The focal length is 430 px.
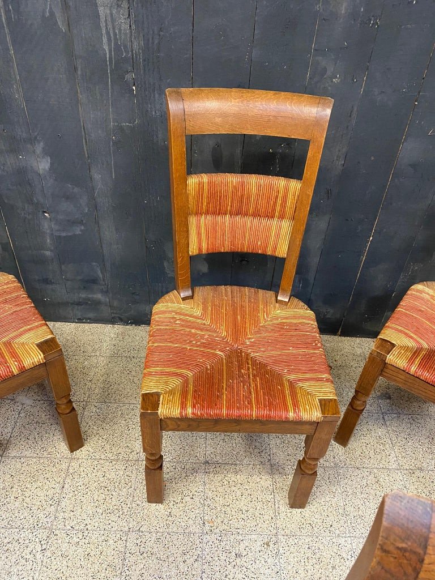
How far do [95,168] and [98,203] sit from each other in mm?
129

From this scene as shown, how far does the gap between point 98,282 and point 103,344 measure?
263mm

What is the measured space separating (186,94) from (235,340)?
0.66 m

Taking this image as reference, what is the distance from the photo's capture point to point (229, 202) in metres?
1.23

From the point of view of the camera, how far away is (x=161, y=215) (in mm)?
1560

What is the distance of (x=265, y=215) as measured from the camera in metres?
1.25

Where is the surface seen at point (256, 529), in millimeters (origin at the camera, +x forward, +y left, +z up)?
(1271, -114, -703)

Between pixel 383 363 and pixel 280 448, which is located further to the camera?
pixel 280 448

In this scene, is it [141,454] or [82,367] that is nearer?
[141,454]

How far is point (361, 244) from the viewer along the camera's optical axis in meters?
1.62

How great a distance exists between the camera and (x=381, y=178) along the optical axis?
1.46m

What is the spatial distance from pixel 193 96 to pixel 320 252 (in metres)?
0.79

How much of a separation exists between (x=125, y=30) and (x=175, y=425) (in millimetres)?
1075

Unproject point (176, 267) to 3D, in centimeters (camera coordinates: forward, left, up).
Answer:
(130, 12, 7)

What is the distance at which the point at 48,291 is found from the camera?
1801mm

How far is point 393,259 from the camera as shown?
65.1 inches

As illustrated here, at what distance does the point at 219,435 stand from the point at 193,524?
31 cm

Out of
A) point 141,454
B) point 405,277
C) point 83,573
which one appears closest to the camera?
point 83,573

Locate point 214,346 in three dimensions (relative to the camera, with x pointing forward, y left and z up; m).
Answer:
(1.18, 0.01, -0.15)

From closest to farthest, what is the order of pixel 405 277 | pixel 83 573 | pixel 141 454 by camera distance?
pixel 83 573 → pixel 141 454 → pixel 405 277

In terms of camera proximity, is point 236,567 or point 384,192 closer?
point 236,567

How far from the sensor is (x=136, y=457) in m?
1.43

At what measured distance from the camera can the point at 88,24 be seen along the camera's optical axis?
1.20 meters
